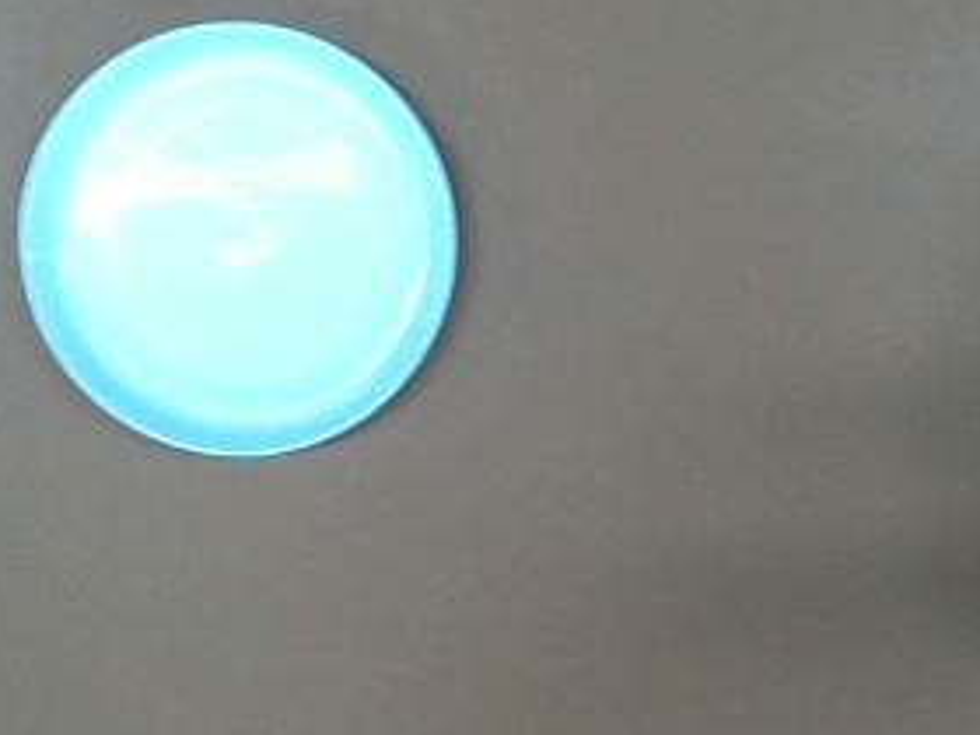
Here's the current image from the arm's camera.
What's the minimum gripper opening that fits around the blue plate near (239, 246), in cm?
18.9
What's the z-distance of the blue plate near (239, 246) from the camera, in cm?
59.6
